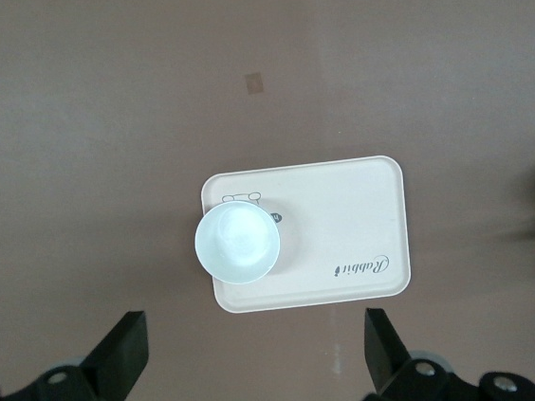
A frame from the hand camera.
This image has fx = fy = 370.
- Is the closest approach of the TCP's axis to the tray @ <338, 210> within 5 cm?
- No.
- With respect to the gripper, is the light blue cup @ <236, 234> located on the left or on the right? Reply in plain English.
- Measured against the claw, the light blue cup @ <236, 234> lies left.
